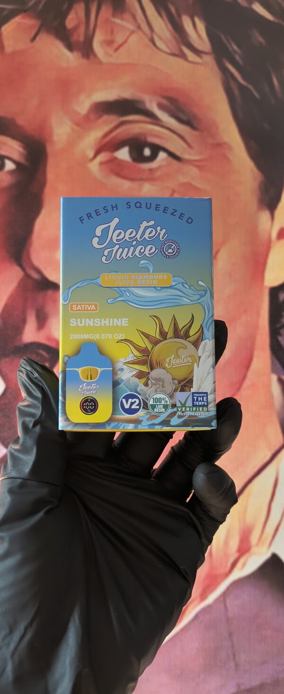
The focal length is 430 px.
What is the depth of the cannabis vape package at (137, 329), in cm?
21.7
